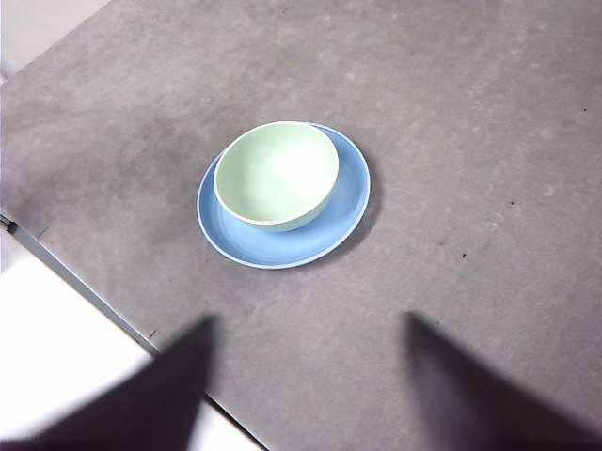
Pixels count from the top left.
> Fingertips to the blue plate near [245, 244]: how far (centimetres)?
35.6 cm
> Report the distance the green bowl near [275, 178] lies ahead of the fingertips along the gripper's heading. Answer in centimetres.
38.3 cm
> From the jaws, how far left or right is the green bowl near [275, 178] (centimetres)?
4.0 cm left
